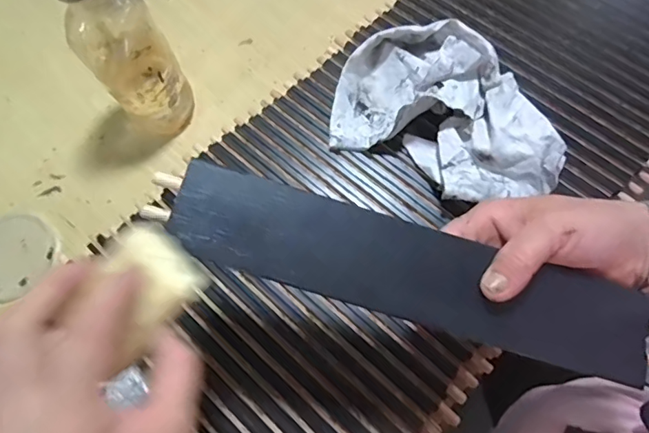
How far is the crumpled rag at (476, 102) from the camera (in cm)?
44.5
